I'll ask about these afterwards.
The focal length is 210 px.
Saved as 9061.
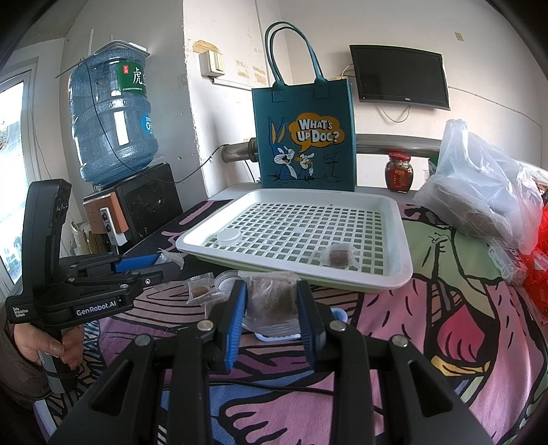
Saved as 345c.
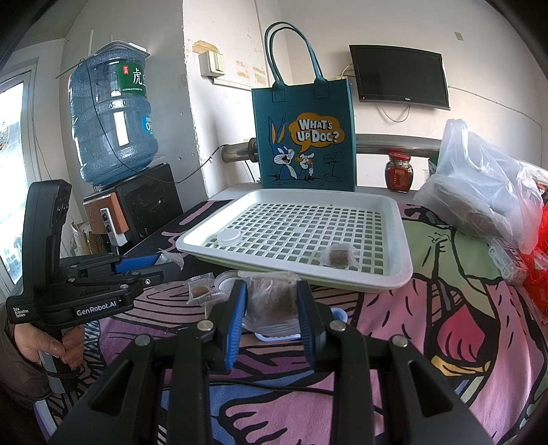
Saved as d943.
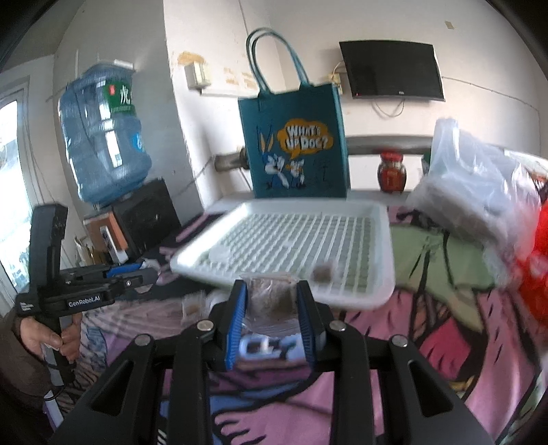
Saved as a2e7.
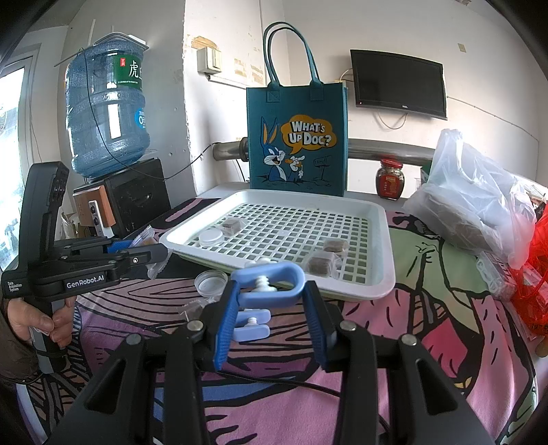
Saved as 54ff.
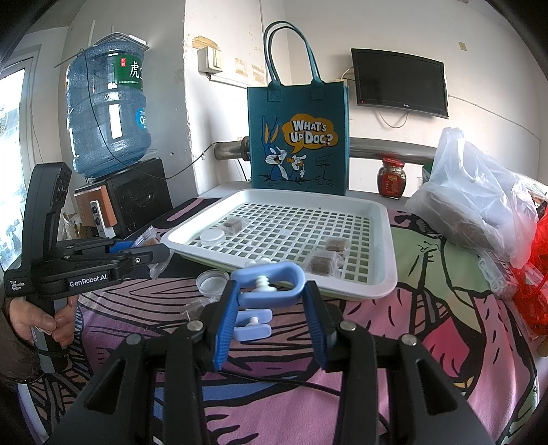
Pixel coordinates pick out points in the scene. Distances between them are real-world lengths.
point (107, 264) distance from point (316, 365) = 0.18 meters.
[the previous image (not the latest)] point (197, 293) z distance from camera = 0.23 meters.
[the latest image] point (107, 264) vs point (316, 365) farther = Point (316, 365).
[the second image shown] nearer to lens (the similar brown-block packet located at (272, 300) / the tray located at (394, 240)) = The similar brown-block packet.
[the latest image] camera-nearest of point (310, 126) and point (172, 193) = Point (310, 126).
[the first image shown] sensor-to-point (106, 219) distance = 0.41 meters.
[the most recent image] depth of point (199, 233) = 0.34 meters.
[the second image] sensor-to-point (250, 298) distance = 0.12 meters.
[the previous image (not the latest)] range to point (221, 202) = 0.41 meters.
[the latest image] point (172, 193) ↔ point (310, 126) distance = 0.47 meters.
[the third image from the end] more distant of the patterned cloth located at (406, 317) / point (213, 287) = Point (213, 287).
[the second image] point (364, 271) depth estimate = 0.22 meters.
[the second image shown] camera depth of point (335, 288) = 0.22 meters.
